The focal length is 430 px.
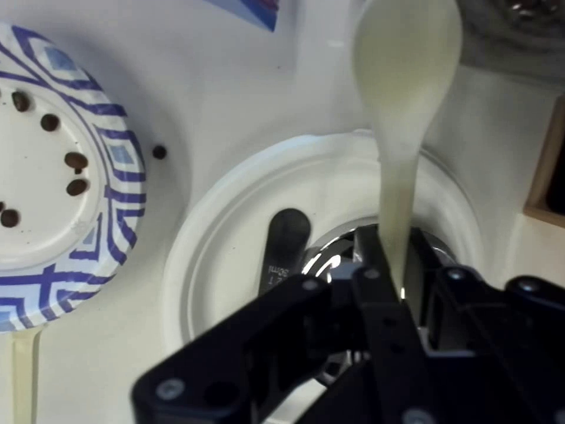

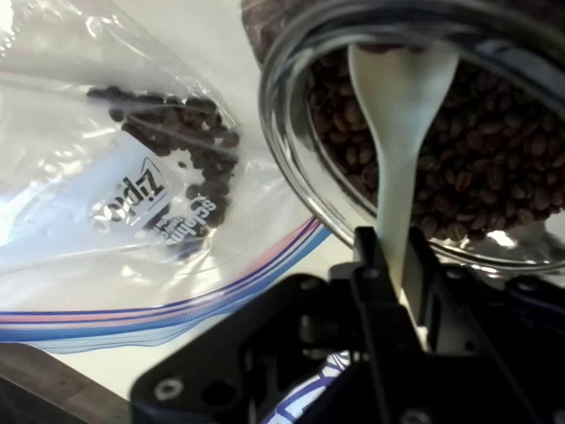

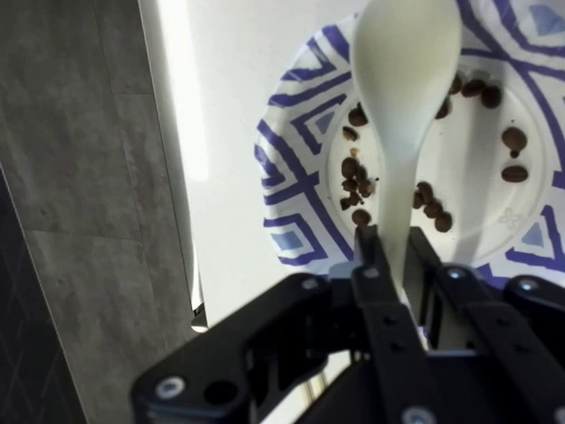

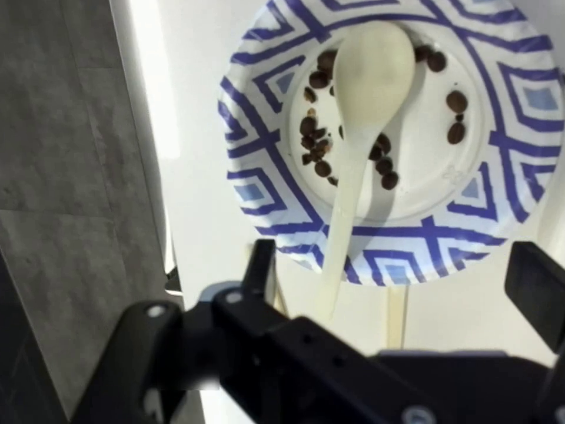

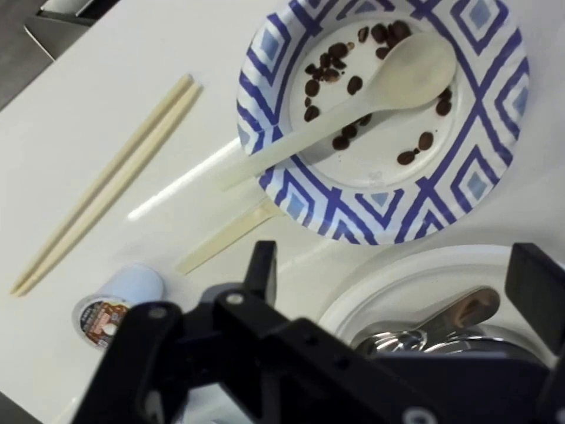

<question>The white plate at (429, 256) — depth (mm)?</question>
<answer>272</answer>
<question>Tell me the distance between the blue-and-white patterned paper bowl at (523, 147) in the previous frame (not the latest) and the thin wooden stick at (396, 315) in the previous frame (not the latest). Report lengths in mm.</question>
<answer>132</answer>
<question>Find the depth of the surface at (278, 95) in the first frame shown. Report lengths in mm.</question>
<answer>260</answer>
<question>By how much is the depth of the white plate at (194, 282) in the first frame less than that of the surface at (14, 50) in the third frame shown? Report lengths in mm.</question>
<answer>1037</answer>
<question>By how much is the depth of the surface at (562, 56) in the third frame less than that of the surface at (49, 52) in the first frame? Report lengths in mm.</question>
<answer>62</answer>
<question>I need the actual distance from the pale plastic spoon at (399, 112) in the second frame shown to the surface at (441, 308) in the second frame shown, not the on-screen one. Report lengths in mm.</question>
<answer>65</answer>
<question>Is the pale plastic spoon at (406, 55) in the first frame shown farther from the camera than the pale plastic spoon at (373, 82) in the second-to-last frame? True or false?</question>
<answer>false</answer>
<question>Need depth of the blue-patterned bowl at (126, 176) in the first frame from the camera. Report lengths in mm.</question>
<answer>218</answer>
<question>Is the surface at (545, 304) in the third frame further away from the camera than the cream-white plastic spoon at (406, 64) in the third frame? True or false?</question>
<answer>false</answer>
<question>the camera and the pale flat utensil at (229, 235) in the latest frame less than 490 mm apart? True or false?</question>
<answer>true</answer>
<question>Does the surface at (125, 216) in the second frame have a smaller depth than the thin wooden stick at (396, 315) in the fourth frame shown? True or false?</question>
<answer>true</answer>
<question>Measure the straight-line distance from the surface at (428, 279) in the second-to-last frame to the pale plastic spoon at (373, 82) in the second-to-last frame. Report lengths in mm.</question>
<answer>99</answer>
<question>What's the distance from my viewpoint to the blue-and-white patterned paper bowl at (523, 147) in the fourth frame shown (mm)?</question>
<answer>179</answer>
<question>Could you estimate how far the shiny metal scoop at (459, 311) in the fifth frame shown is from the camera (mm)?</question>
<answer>298</answer>
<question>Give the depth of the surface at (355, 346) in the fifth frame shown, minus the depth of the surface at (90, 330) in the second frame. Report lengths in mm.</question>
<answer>63</answer>
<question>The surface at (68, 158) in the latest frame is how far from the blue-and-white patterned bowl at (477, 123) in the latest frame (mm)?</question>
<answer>250</answer>
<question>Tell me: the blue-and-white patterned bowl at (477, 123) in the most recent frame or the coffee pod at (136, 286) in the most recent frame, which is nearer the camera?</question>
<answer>blue-and-white patterned bowl</answer>
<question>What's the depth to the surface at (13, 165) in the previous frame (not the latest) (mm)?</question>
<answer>1451</answer>
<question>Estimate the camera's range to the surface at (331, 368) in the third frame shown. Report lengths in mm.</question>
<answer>268</answer>
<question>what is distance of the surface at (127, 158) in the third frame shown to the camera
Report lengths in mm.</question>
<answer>1340</answer>
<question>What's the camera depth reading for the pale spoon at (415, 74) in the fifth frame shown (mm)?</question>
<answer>232</answer>
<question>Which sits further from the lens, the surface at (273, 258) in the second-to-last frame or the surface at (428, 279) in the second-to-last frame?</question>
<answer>surface at (428, 279) in the second-to-last frame</answer>
